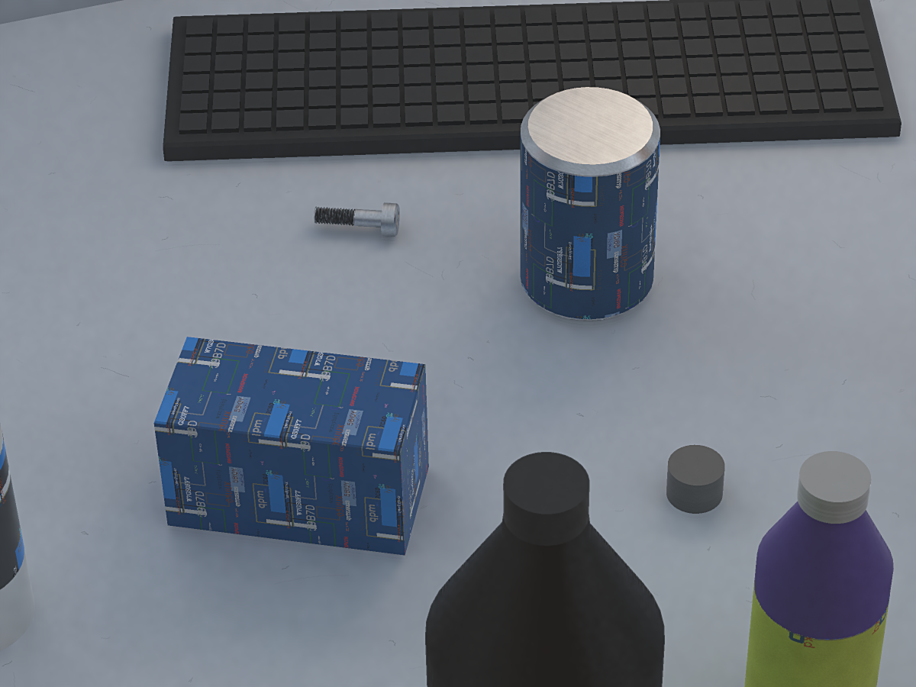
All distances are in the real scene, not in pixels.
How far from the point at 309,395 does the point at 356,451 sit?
43 mm

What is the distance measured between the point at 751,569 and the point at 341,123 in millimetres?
402

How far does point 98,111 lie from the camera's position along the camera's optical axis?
1.560 meters

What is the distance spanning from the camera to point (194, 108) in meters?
1.533

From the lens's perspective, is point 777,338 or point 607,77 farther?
point 607,77

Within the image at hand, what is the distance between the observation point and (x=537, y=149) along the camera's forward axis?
1.353 meters

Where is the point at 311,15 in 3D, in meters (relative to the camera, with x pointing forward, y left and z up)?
(1.600, 0.091, 0.203)

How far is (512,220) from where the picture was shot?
1.480 metres

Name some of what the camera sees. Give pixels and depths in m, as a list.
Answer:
- can [588,203]: 1.354 m
- cylinder [695,478]: 1.299 m

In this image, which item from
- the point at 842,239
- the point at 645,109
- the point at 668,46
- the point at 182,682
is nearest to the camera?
the point at 182,682

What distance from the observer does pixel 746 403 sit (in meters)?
1.367

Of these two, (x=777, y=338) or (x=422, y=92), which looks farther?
(x=422, y=92)

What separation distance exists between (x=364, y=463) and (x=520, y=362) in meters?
0.170

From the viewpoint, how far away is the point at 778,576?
110.7 cm

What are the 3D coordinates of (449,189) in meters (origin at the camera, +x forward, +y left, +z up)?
(1.501, 0.005, 0.089)

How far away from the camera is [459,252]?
1460mm

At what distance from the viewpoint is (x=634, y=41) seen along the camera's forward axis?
157.5cm

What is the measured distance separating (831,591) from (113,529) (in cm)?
39.4
